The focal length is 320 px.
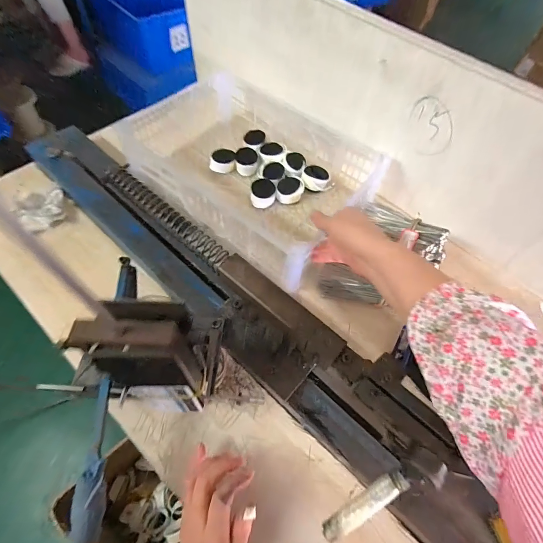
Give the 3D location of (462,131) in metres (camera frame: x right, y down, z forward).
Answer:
(0.288, -0.210, 0.483)

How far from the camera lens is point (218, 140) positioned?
0.698 meters

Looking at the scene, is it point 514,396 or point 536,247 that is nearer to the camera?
point 514,396

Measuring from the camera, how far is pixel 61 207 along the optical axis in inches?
22.51

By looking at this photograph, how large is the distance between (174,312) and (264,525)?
308 mm

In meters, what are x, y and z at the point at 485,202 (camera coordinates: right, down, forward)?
(0.353, -0.113, 0.528)

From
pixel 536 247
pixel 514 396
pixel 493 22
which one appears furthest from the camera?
pixel 493 22

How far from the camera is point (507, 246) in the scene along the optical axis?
534mm

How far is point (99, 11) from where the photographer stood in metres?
1.440

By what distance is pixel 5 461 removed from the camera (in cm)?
99.3

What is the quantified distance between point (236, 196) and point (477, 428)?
1.660 feet

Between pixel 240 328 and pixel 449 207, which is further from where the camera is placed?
pixel 449 207

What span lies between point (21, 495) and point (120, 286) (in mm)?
998

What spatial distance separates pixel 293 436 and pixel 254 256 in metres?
0.281

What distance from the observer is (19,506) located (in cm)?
94.0

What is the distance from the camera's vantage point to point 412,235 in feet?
1.628

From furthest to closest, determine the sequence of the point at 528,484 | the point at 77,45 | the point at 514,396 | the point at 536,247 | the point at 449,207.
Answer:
the point at 77,45 > the point at 449,207 > the point at 536,247 > the point at 514,396 > the point at 528,484

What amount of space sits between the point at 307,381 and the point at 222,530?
0.586 feet

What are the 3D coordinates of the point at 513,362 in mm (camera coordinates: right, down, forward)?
(180, 68, 238)

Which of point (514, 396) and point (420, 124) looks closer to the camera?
point (514, 396)

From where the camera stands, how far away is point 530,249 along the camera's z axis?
51.1cm

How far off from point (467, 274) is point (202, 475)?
55.1 centimetres

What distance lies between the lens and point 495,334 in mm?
252
